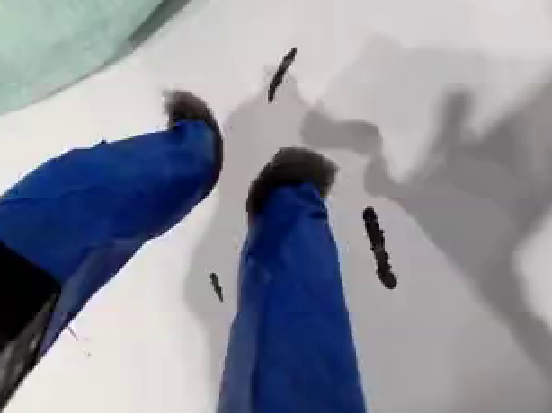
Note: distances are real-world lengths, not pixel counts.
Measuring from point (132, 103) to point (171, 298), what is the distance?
0.160ft

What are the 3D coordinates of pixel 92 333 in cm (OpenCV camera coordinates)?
(-4.8, 3.3, 22.9)

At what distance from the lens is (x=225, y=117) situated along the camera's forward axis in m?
0.202

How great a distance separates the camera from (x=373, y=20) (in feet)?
0.603

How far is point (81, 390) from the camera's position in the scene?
0.233 metres

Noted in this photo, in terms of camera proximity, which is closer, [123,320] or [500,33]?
[500,33]

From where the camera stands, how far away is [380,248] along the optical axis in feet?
0.620

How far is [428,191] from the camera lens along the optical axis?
0.599 ft

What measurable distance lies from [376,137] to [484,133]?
22 millimetres

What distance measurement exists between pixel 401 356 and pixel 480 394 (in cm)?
1.8

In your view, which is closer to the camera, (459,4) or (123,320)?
(459,4)

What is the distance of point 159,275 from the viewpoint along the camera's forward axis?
21.7 centimetres

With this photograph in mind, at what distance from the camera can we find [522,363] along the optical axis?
0.178m

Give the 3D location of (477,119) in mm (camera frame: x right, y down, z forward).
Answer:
(40, -17, 176)

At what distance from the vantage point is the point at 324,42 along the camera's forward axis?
0.621 ft

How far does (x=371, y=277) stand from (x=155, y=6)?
76mm

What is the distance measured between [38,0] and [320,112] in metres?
0.079

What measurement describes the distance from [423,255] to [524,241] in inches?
0.82

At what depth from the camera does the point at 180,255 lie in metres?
0.213

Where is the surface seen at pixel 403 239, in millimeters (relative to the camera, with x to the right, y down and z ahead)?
(27, 7, 186)
